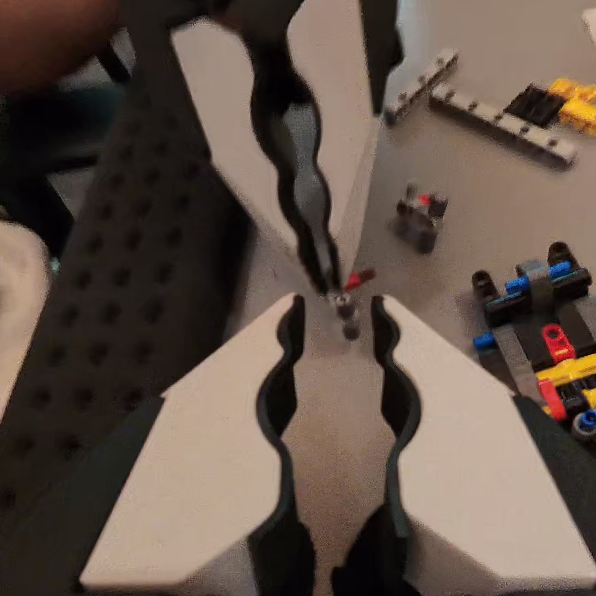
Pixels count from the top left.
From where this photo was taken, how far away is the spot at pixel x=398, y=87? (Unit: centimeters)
29.6 centimeters

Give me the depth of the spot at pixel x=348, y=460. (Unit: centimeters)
18.9 centimeters

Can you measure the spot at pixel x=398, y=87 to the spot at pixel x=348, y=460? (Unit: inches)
8.6 inches

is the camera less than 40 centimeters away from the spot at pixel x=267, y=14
Yep

